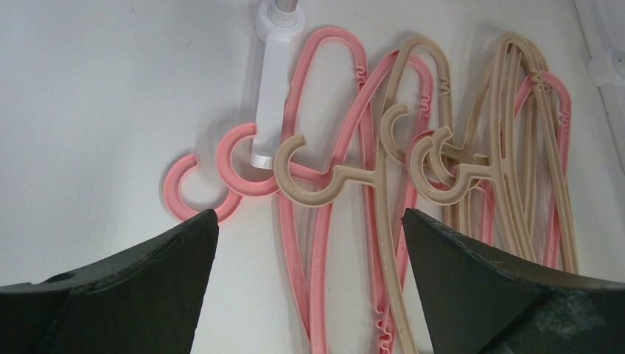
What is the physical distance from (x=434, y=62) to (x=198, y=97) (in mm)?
314

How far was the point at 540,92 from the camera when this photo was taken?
1.456ft

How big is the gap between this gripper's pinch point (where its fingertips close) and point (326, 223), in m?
0.185

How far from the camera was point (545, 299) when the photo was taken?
0.202 feet

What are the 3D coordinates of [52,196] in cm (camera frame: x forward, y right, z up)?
(29.7, -24.8, -1.7)

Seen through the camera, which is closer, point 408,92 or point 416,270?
point 416,270

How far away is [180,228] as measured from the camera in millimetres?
116

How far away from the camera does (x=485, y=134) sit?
1.385 feet

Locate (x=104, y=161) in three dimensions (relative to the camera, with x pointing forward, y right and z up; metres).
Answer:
(0.314, -0.210, 0.018)

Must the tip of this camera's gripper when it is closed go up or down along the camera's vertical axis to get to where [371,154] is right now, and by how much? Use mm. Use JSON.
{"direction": "up", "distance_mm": 46}

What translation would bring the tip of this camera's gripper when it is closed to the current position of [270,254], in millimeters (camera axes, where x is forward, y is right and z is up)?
(180, -43, -61)

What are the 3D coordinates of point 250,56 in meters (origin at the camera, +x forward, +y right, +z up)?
(0.375, -0.075, 0.145)

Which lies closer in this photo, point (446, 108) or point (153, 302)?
point (153, 302)

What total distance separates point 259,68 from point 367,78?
13.5 centimetres

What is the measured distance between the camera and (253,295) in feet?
1.040

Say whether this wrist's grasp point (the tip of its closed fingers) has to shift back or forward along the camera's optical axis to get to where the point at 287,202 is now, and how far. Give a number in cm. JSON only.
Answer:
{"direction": "forward", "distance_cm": 18.7}

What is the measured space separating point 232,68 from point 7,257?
280 millimetres

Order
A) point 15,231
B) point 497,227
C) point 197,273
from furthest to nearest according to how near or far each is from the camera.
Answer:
point 497,227 → point 15,231 → point 197,273

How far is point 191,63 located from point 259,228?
202 mm

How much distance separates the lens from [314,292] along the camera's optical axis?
31.7 cm

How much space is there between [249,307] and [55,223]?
7.79 inches

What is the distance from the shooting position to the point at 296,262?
328mm

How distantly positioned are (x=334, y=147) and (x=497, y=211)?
8.43 inches

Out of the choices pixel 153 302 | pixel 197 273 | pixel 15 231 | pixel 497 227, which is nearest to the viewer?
pixel 153 302

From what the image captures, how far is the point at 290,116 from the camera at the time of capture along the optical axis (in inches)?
14.17

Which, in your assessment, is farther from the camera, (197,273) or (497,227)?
(497,227)

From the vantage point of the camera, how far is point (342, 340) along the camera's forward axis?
32.6 centimetres
